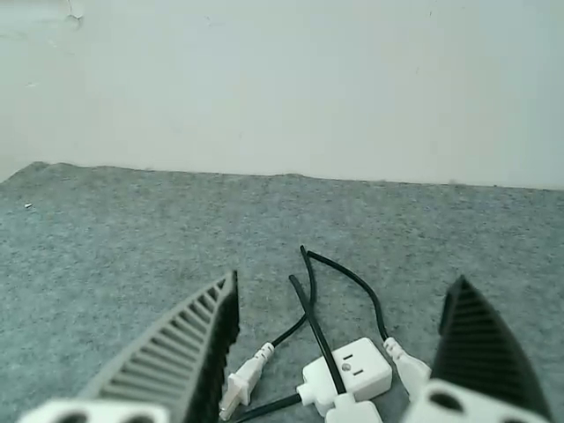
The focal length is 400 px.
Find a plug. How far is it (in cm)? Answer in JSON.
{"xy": [241, 382], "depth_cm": 24.1}
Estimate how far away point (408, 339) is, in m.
0.278
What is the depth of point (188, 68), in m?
0.443
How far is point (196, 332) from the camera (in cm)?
9.5
